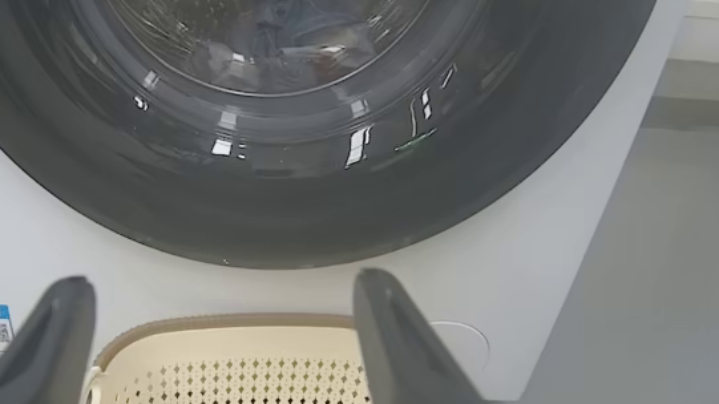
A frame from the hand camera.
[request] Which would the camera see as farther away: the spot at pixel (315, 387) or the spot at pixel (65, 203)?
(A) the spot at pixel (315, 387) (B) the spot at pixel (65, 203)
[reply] (A)
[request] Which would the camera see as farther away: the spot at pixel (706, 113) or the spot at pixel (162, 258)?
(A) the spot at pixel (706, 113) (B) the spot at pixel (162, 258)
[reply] (A)
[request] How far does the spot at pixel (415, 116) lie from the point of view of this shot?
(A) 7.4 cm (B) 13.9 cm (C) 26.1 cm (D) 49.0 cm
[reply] (D)
